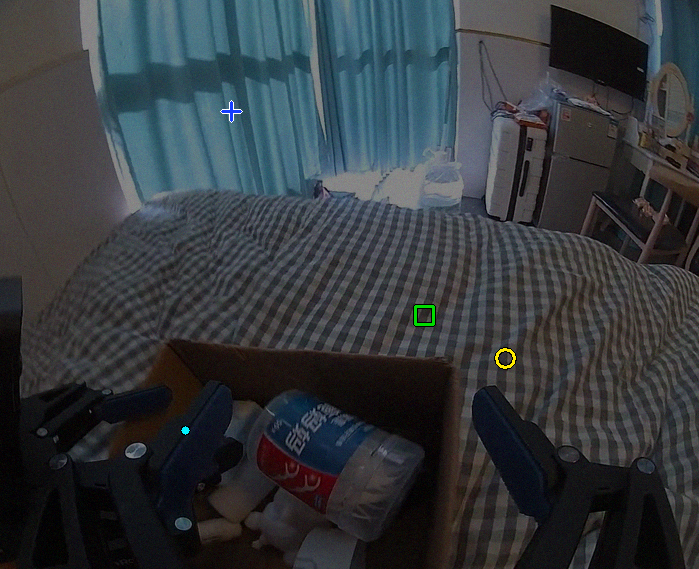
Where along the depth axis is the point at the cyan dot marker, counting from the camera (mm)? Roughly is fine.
75 mm
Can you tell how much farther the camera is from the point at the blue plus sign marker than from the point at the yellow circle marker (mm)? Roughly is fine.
879 mm
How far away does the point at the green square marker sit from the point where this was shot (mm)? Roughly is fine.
331 mm
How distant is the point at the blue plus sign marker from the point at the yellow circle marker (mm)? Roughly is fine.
1369 mm
